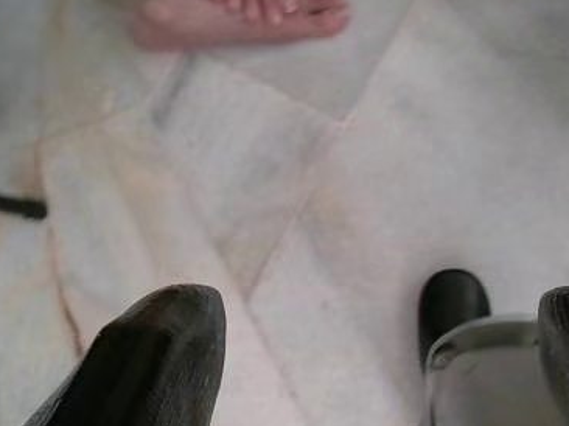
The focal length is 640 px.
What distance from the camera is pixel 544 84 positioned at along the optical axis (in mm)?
638

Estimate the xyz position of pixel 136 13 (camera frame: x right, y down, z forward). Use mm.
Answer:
(-147, -198, 662)

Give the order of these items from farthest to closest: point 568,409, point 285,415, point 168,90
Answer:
1. point 168,90
2. point 285,415
3. point 568,409

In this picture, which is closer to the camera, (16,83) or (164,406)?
(164,406)

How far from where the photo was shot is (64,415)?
65 mm

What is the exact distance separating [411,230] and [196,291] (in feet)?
1.857

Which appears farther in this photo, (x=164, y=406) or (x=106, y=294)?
(x=106, y=294)

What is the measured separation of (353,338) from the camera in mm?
639

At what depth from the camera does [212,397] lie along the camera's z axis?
0.097 meters

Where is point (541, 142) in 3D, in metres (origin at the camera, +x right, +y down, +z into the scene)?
(0.260, -0.072, 0.629)

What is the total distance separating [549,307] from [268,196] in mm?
597

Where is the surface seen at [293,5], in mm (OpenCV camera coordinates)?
(10, -216, 681)

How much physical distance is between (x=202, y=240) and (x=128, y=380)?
24.96 inches

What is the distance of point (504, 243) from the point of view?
2.034 ft

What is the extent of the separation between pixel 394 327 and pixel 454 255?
0.095 meters

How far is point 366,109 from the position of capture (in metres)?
0.677

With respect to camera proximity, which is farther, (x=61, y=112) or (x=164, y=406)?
(x=61, y=112)

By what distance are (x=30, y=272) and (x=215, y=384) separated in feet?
2.319

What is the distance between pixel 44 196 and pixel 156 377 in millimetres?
745

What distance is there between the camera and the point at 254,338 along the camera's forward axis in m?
0.664

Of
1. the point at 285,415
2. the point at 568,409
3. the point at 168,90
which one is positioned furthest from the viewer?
the point at 168,90

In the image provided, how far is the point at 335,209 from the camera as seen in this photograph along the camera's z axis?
0.667 metres

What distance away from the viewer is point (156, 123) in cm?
73.9
